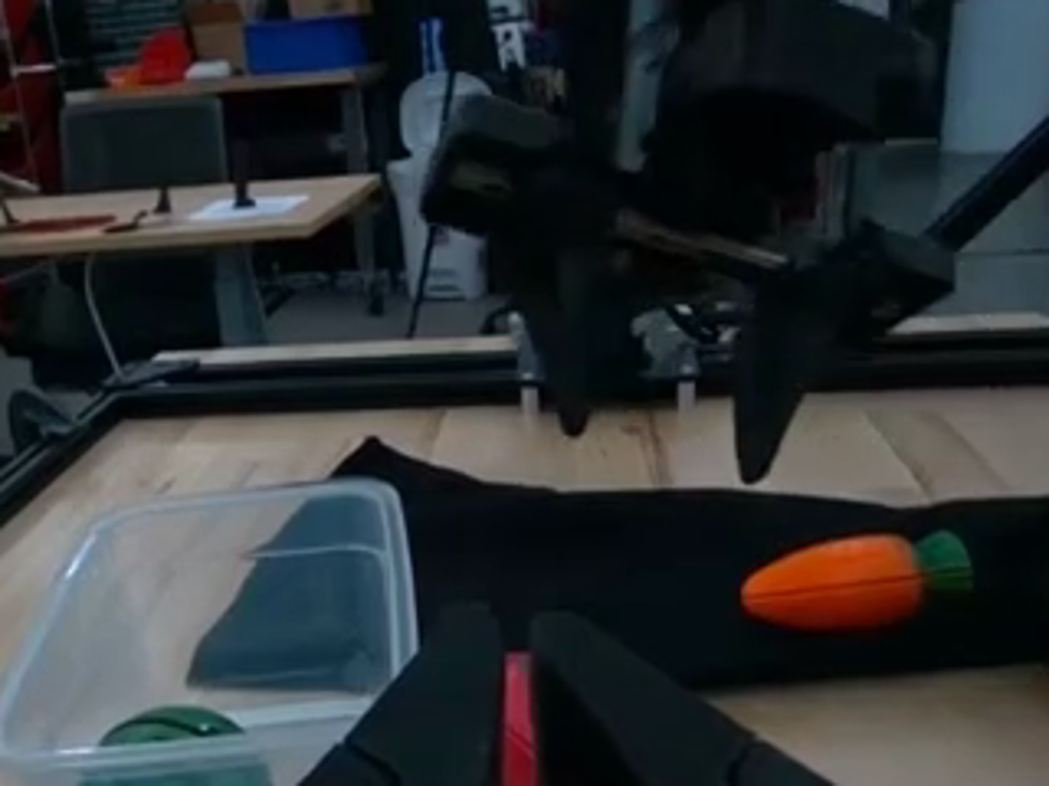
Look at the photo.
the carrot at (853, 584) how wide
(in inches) 1.6
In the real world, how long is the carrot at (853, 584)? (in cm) 9.5
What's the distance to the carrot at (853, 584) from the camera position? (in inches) 17.4
